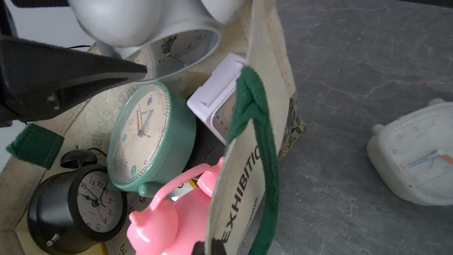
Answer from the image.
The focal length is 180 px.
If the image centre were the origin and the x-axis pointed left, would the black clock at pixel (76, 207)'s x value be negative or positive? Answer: positive
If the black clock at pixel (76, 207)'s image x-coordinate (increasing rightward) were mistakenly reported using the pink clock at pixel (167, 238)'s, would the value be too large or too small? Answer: too large
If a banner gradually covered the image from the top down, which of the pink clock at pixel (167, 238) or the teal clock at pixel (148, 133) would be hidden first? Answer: the teal clock
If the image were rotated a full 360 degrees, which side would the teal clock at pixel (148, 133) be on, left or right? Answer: left
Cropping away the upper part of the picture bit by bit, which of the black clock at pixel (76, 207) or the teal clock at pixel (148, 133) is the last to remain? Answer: the black clock
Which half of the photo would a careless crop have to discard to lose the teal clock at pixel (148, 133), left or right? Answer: left
